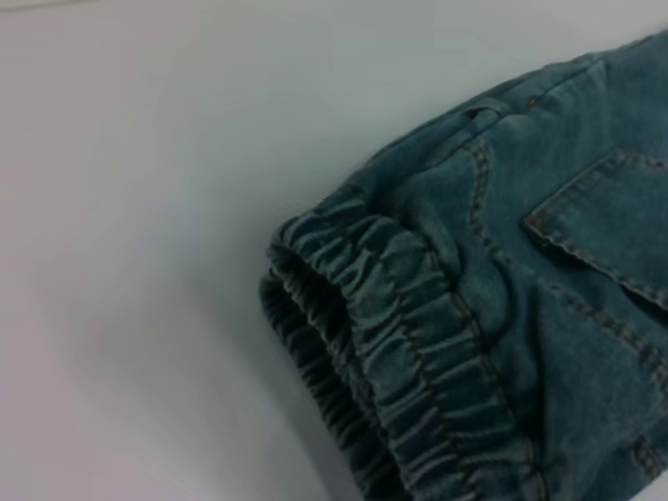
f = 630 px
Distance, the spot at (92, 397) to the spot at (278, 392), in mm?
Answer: 63 mm.
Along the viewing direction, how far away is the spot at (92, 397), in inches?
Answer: 8.5 in.
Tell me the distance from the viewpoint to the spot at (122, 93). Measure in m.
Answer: 0.292 m.
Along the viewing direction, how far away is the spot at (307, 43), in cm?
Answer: 34.3 cm.
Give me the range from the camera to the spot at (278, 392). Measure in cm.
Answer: 23.0 cm.
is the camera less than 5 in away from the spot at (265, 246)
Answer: No.
